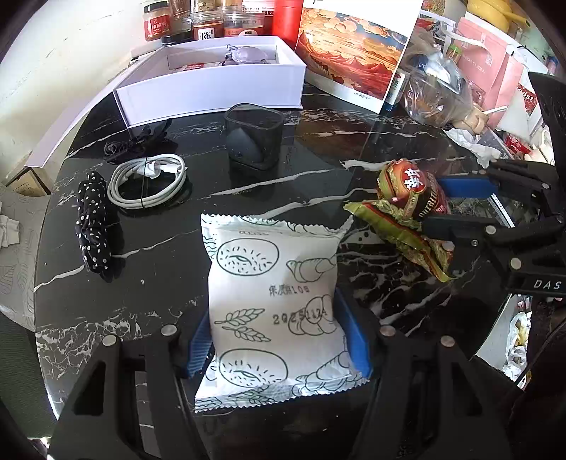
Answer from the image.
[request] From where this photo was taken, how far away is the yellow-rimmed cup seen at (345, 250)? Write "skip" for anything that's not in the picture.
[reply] skip
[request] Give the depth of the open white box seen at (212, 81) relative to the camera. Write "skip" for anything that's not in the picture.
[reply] About 19.0 centimeters.
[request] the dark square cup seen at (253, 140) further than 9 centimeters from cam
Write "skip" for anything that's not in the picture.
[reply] Yes.
